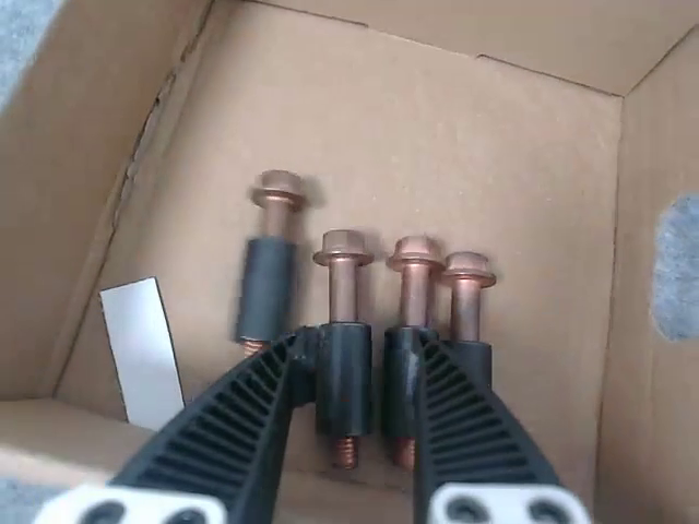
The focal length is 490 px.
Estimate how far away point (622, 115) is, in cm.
22.3
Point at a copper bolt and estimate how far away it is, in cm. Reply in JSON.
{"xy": [470, 275], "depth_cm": 17.3}
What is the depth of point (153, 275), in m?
0.17
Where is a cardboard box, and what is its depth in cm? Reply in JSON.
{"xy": [518, 131], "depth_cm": 21.4}
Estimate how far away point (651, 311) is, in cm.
17.5
